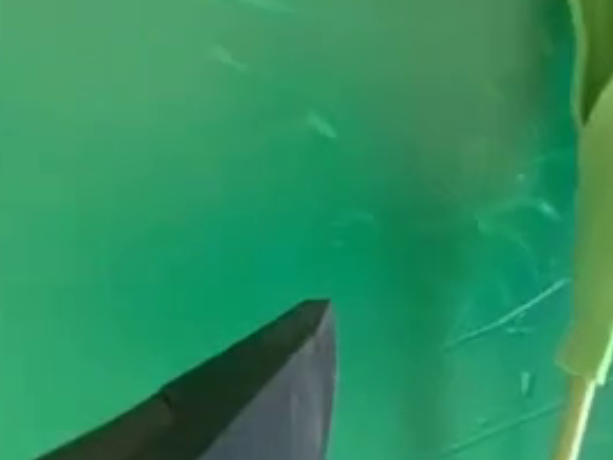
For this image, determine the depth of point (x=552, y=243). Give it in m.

About 0.135 m.

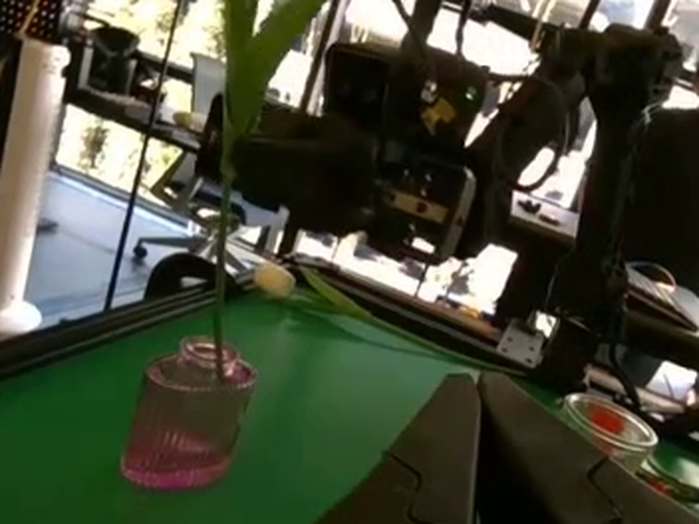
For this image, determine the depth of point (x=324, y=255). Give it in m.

About 0.931 m.

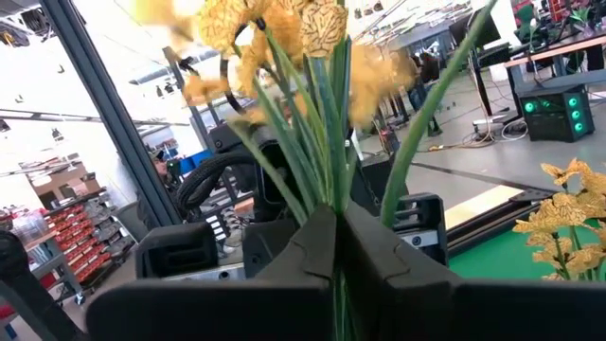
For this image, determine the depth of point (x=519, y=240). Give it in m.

About 0.608 m.

